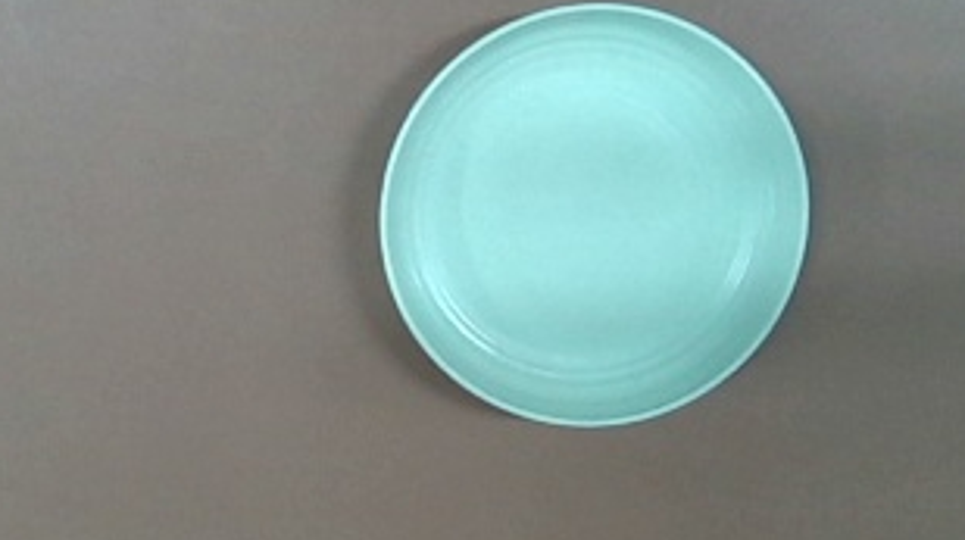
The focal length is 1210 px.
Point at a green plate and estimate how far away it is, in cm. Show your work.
Pixel: (598, 179)
Edge pixels: (382, 215), (807, 215)
Span in the image = 807 - 382 = 425 px
Actual span: about 19.9 cm
Depth = focal length * actual span / span in the image = 1210 * 19.9 / 425 = 56.7 cm
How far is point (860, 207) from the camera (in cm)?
58.9
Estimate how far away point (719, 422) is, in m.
0.61
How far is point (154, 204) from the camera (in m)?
0.59
